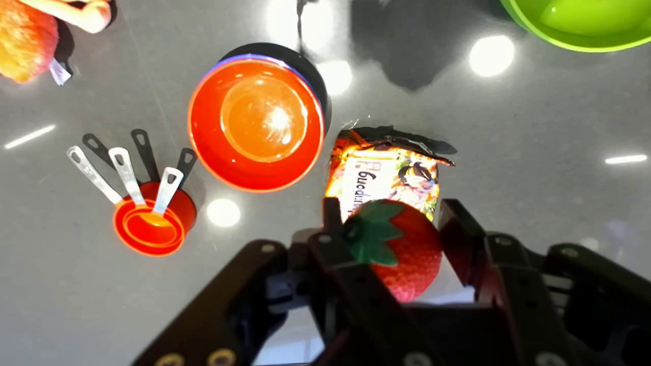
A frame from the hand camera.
[request] From the camera, how far is point <438, 143> (centimetres)? Reply in plain English.
[reply] Relative to the camera, point <438, 143> sits at a depth of 43.6 centimeters.
[request] What's the distance from my viewpoint to point <566, 41> (centimetres)? Reply in plain English.
[reply] Seen from the camera, point <566, 41> lies at a depth of 30.1 centimeters.
[request] Estimate the camera's range to point <271, 20>. I need it in centimetres. Reply in plain English.
[reply] Looking through the camera, point <271, 20> is about 38.5 centimeters away.
